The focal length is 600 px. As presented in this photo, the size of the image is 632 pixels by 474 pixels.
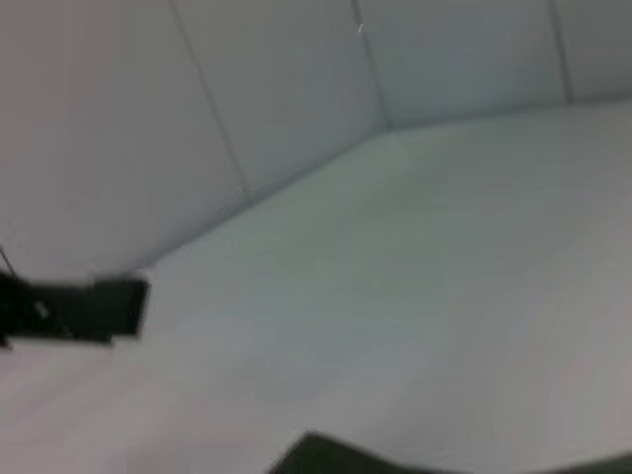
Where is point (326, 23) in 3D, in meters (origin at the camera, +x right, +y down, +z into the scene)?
(0.010, -0.416, 1.158)

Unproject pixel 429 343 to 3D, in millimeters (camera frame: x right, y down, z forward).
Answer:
(80, 77, 444)

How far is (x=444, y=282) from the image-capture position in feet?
1.731

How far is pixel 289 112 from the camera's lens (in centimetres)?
110.5

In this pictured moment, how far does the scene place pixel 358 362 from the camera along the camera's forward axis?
17.67 inches

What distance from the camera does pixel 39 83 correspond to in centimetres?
80.3

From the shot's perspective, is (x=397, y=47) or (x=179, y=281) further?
(x=397, y=47)

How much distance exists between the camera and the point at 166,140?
0.934 m

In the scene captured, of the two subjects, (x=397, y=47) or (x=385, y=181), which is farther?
(x=397, y=47)

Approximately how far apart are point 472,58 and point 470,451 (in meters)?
0.867

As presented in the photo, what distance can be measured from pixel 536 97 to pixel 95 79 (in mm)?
694

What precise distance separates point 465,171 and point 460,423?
1.727ft

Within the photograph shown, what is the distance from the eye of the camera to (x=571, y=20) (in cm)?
91.0

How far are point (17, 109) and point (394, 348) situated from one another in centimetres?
61.0

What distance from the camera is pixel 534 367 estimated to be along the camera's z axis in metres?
0.379

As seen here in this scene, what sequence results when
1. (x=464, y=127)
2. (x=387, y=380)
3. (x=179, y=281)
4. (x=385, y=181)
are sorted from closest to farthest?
(x=387, y=380), (x=179, y=281), (x=385, y=181), (x=464, y=127)

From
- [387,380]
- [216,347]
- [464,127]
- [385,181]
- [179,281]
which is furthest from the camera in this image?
[464,127]

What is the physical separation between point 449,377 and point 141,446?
22.6 centimetres

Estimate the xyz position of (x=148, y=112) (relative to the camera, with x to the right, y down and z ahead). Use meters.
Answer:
(-0.262, -0.193, 0.914)

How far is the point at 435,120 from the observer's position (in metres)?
1.172

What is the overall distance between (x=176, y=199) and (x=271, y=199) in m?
0.166

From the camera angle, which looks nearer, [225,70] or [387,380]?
[387,380]

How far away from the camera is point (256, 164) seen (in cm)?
105.4
